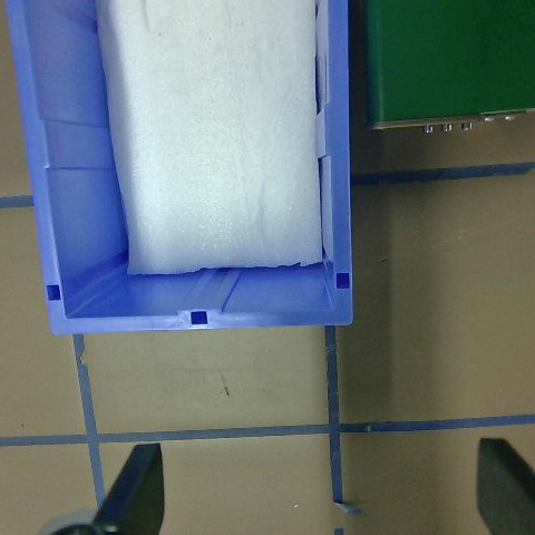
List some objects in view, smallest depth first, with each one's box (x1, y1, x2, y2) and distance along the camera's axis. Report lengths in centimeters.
1. blue plastic bin: [7, 0, 352, 333], 36.1 cm
2. white foam sheet: [97, 0, 322, 274], 40.5 cm

